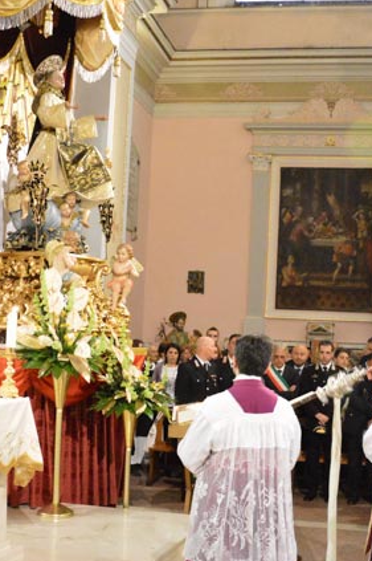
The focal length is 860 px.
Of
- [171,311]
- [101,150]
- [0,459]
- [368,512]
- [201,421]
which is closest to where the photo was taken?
[201,421]

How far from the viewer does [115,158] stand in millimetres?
11582

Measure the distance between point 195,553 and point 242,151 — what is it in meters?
10.8

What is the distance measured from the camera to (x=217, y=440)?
373 cm

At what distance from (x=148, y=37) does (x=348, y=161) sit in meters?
3.61

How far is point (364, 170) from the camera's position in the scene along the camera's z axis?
13.5m

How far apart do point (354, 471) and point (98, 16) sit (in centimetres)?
492

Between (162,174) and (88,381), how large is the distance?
8.57m

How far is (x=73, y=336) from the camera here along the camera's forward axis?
594 centimetres

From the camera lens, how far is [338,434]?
4.89 m

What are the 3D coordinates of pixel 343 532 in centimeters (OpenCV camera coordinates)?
(128, 205, 697)

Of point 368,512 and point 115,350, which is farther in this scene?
point 368,512

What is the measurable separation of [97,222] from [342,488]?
13.4ft

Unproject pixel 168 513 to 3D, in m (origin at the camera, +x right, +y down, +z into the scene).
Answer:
(-0.13, 1.70, 6.30)

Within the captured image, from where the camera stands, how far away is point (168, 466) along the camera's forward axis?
9072 millimetres

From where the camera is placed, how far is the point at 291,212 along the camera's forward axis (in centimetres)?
1365

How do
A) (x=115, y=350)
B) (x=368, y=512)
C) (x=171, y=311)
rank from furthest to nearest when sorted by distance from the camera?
1. (x=171, y=311)
2. (x=368, y=512)
3. (x=115, y=350)

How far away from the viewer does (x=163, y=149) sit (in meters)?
14.3

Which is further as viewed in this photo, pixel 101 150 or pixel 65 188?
pixel 101 150

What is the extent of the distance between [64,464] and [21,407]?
1.55 m

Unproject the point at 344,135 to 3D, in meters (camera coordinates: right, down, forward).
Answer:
(2.51, -2.27, 13.60)

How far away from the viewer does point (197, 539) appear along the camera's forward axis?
3717 millimetres

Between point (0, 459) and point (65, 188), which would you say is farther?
point (65, 188)
